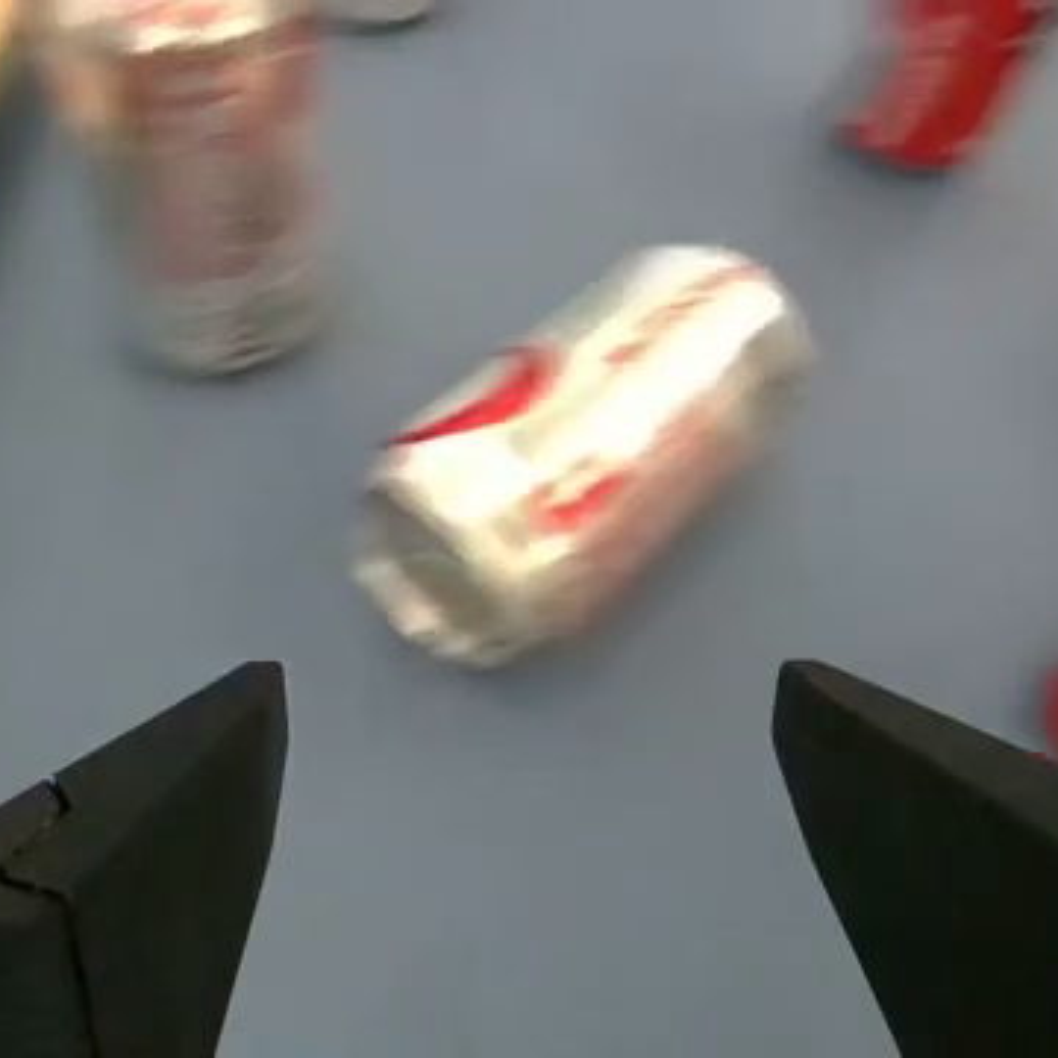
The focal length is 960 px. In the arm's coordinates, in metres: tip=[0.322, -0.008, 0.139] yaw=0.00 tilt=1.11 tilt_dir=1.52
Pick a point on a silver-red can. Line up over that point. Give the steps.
Silver-red can: pixel (216, 57)
Going straight down, the gripper lands at: (439, 1027)
Offset right in the picture ≈ -0.062 m
Offset up in the picture ≈ 0.164 m
Picture right, in the arm's axes = (cos(yaw), sin(yaw)) = (cos(0.00), sin(0.00)) = (1.000, 0.000)
Picture up, in the arm's axes = (-sin(yaw), cos(yaw)) = (0.000, 1.000)
Move = offset right × picture right + offset up × picture up = -0.062 × (1.000, 0.000) + 0.164 × (0.000, 1.000) = (-0.062, 0.164) m
Target = tip + move = (0.322, -0.008) + (-0.062, 0.164) = (0.260, 0.156) m
Length of the move = √((-0.062)² + 0.164²) = 0.175 m
Lined up already (within 0.02 m)? 0.175 ≥ 0.02, so no
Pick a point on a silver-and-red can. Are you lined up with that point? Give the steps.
Silver-and-red can: pixel (556, 468)
Going straight down, the gripper lands at: (439, 1027)
Offset right in the picture ≈ 0.019 m
Offset up in the picture ≈ 0.094 m
Picture right, in the arm's axes = (cos(yaw), sin(yaw)) = (cos(0.00), sin(0.00)) = (1.000, 0.000)
Picture up, in the arm's axes = (-sin(yaw), cos(yaw)) = (0.000, 1.000)
Move = offset right × picture right + offset up × picture up = 0.019 × (1.000, 0.000) + 0.094 × (0.000, 1.000) = (0.019, 0.094) m
Target = tip + move = (0.322, -0.008) + (0.019, 0.094) = (0.341, 0.086) m
Length of the move = √(0.019² + 0.094²) = 0.096 m
Lined up (within 0.02 m)? 0.096 ≥ 0.02, so no
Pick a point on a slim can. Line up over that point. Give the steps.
Slim can: pixel (947, 57)
Going straight down, the gripper lands at: (439, 1027)
Offset right in the picture ≈ 0.183 m
Offset up in the picture ≈ 0.313 m
Picture right, in the arm's axes = (cos(yaw), sin(yaw)) = (cos(0.00), sin(0.00)) = (1.000, 0.000)
Picture up, in the arm's axes = (-sin(yaw), cos(yaw)) = (0.000, 1.000)
Move = offset right × picture right + offset up × picture up = 0.183 × (1.000, 0.000) + 0.313 × (0.000, 1.000) = (0.183, 0.313) m
Target = tip + move = (0.322, -0.008) + (0.183, 0.313) = (0.505, 0.305) m
Length of the move = √(0.183² + 0.313²) = 0.363 m
Lined up already (within 0.02 m)? 0.363 ≥ 0.02, so no
